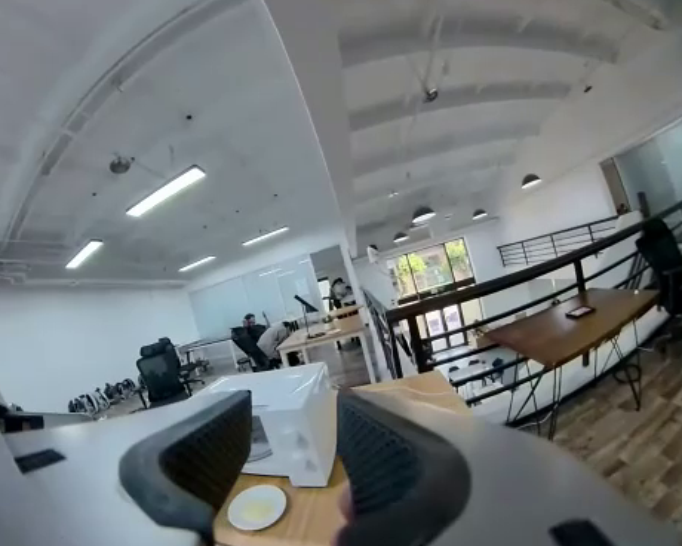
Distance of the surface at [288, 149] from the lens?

It's about 135.0 inches away.

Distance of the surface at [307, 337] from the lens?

It's about 98.2 inches away.

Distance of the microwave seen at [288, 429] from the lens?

It's about 17.2 inches away.

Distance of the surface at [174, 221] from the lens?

It's about 158.8 inches away.

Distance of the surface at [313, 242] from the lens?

It's about 233.5 inches away.

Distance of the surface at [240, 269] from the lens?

It's about 233.2 inches away.

